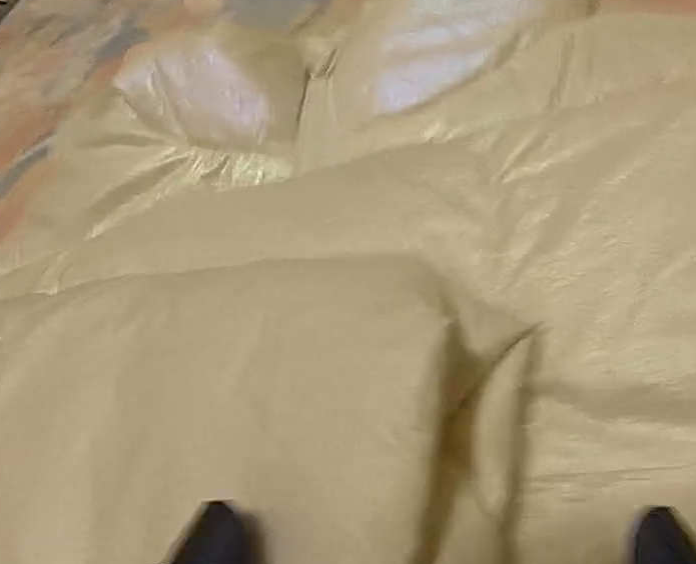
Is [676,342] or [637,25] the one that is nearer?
[676,342]

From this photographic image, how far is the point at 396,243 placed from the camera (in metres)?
0.206

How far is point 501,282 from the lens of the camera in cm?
18.0

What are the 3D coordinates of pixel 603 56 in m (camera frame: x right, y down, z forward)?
(0.101, -0.095, 0.224)

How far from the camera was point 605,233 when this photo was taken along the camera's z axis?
0.175 metres

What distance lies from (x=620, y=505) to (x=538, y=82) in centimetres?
16.9

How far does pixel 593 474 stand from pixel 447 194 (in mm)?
110

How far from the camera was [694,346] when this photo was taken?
0.146 meters

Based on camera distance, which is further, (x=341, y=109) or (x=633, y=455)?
(x=341, y=109)

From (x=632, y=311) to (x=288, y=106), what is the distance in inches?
7.46

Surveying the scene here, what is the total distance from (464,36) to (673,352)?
0.569 ft

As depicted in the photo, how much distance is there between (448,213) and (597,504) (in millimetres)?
109

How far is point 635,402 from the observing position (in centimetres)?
14.4

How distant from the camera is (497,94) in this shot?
0.773 feet

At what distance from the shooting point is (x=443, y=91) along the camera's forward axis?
249 mm

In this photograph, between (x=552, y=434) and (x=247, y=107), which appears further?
(x=247, y=107)

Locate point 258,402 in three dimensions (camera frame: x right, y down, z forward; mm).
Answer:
(-21, 28, 142)

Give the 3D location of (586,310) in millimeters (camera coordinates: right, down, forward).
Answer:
(68, 7, 165)

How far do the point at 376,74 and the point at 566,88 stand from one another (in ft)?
0.283

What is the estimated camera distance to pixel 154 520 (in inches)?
5.36

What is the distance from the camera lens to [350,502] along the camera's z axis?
4.60 inches
